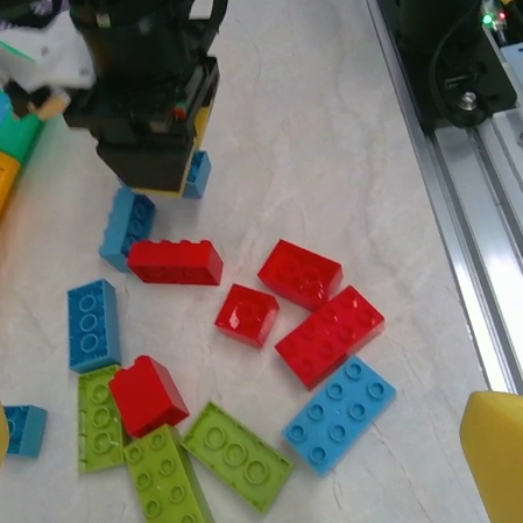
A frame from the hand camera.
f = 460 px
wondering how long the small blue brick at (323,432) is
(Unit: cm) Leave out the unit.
6.2
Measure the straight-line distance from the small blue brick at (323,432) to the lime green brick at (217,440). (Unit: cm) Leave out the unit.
6.6
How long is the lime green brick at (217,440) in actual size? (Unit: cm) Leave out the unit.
6.4
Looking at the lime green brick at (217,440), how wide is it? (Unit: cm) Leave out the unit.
3.2
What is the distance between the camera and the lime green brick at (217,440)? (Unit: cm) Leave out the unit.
27.8
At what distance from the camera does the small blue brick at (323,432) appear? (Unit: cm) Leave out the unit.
25.4
